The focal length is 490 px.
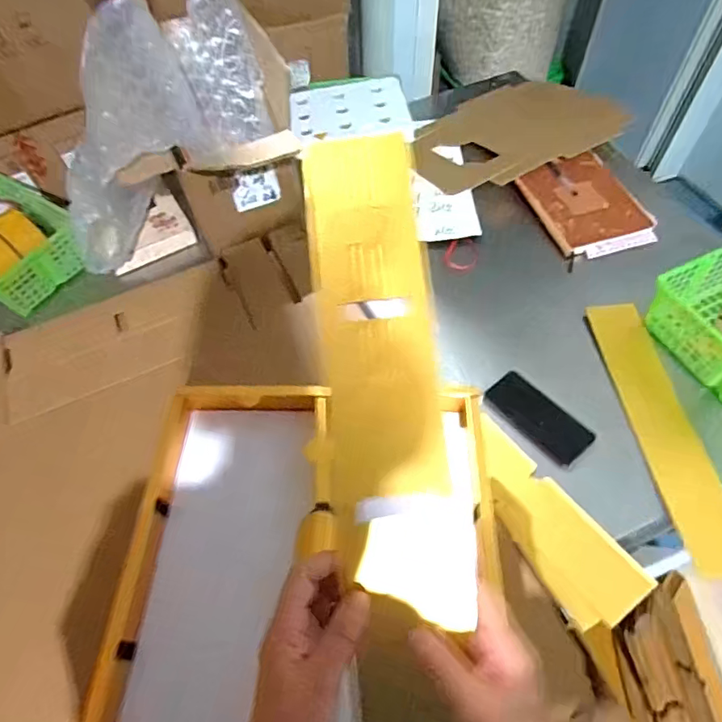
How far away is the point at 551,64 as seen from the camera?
2179 mm

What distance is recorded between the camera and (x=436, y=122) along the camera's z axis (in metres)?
1.110

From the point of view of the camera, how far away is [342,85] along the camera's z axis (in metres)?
1.039

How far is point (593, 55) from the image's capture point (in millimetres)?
2011

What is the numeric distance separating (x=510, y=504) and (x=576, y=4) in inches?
88.25

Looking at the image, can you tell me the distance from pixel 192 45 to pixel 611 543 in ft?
3.569

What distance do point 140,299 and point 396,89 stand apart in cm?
66.3

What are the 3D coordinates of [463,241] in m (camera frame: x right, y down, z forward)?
(0.197, -0.232, 0.975)

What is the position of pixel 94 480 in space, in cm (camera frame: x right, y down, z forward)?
(-42.0, 18.8, 75.3)

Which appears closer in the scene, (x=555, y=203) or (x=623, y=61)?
(x=555, y=203)

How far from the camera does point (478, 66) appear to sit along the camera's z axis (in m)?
2.092

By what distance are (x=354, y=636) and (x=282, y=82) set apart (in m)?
0.783

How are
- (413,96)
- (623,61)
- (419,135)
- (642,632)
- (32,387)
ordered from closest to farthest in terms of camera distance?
(32,387) < (642,632) < (419,135) < (413,96) < (623,61)

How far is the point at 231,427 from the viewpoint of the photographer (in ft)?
2.088

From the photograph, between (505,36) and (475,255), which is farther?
(505,36)

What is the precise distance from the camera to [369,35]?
1.249 metres

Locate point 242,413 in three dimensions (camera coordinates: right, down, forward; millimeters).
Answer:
(-159, 71, 648)

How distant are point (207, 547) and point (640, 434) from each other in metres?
0.614

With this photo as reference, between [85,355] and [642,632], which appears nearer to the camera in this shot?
[85,355]

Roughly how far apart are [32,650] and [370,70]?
141.4 centimetres

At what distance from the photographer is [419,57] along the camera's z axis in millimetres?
1284

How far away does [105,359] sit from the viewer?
0.769 m

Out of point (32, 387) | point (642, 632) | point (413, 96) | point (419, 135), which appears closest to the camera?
point (32, 387)
